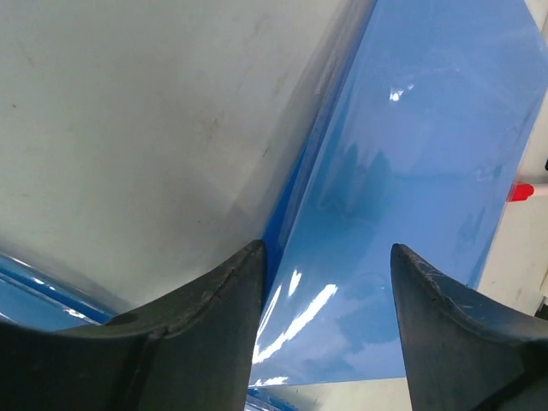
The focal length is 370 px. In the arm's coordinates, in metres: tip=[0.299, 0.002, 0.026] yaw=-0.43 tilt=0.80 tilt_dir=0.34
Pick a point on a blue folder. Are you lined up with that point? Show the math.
Blue folder: pixel (425, 171)
Going straight down, the gripper lands at: (300, 235)
Gap right in the picture ≈ 0.081 m
Gap up in the picture ≈ 0.015 m
Picture right, in the arm's axes = (cos(yaw), sin(yaw)) = (cos(-0.43), sin(-0.43)) = (0.909, -0.417)
Picture up, in the arm's axes = (-sin(yaw), cos(yaw)) = (0.417, 0.909)
Move = gap right · picture right + gap up · picture up = 0.081 · (0.909, -0.417) + 0.015 · (0.417, 0.909) = (0.080, -0.020) m
Target = tip + move = (0.299, 0.002) + (0.080, -0.020) = (0.379, -0.018) m
Length of the move = √(0.080² + (-0.020)²) = 0.082 m
Lined up (within 0.02 m)? 0.082 ≥ 0.02, so no
